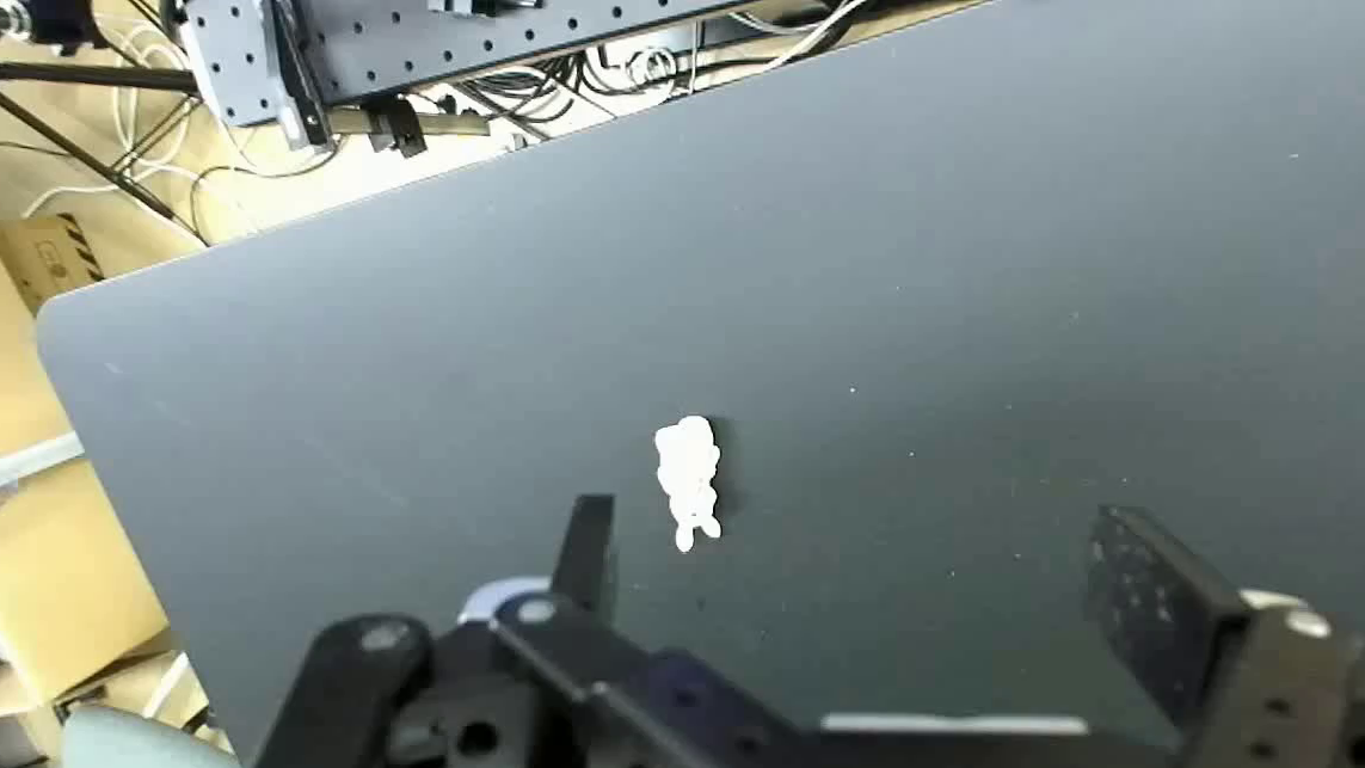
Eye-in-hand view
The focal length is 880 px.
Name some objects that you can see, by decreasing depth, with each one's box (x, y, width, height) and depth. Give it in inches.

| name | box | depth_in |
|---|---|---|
| cardboard box | [17, 651, 216, 111] | 73.8 |
| small white figurine | [654, 416, 67, 137] | 24.7 |

